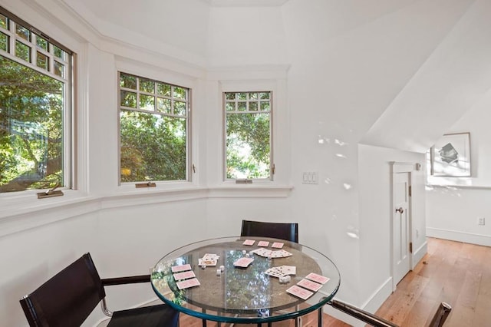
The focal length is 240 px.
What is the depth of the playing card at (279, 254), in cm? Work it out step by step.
Edges: (270, 255), (292, 253)
Real size ≈ 14.3 cm
Size in the image = √((292 - 270)² + (255 - 253)²) = 22 px
Distance = focal length · real size / size in the image = 240 · 14.3 / 22 = 156.0 cm
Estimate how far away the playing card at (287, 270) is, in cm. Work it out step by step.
Edges: (279, 267), (296, 269)
Real size ≈ 9.3 cm
Size in the image = √((296 - 279)² + (269 - 267)²) = 17 px
Distance = focal length · real size / size in the image = 240 · 9.3 / 17 = 131.3 cm
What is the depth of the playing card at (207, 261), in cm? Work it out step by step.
Edges: (198, 261), (216, 263)
Real size ≈ 11.3 cm
Size in the image = √((216 - 198)² + (263 - 261)²) = 18 px
Distance = focal length · real size / size in the image = 240 · 11.3 / 18 = 150.7 cm
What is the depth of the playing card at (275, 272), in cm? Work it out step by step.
Edges: (265, 271), (284, 275)
Real size ≈ 10.6 cm
Size in the image = √((284 - 265)² + (275 - 271)²) = 19 px
Distance = focal length · real size / size in the image = 240 · 10.6 / 19 = 133.9 cm
